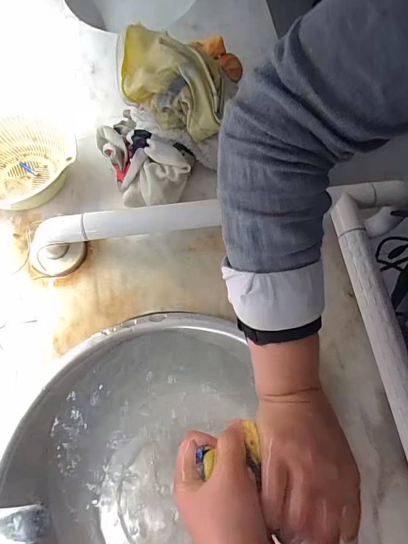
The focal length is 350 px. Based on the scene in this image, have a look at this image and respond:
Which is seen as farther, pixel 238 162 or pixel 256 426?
pixel 256 426

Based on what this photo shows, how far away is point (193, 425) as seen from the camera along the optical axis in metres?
0.433

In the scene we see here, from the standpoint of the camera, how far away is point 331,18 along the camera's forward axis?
194 millimetres

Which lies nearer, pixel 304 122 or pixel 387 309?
pixel 304 122

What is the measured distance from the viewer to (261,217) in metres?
0.249

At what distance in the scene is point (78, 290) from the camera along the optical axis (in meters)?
0.485

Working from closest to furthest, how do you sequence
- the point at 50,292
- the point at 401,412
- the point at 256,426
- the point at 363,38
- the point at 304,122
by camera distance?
the point at 363,38
the point at 304,122
the point at 256,426
the point at 401,412
the point at 50,292

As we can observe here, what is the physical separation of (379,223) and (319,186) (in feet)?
1.192

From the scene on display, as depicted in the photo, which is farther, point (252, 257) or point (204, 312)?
point (204, 312)

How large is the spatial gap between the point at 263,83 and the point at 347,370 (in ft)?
1.178

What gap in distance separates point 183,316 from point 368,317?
229 millimetres

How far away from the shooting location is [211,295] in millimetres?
478

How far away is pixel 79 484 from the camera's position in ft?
1.350

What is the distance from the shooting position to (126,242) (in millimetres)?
510

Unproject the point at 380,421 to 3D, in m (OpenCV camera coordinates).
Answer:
(0.213, 0.181, 0.419)

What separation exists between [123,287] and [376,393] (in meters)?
0.355

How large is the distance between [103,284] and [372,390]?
376mm

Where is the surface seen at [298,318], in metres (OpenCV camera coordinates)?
(0.073, 0.036, 0.266)

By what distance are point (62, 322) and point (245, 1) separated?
2.504 feet

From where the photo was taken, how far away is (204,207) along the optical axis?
45.9cm

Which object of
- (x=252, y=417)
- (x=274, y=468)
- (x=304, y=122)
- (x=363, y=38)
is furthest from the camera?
(x=252, y=417)

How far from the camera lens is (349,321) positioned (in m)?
0.473

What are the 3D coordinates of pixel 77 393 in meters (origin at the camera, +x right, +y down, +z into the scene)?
(-0.159, 0.153, 0.440)
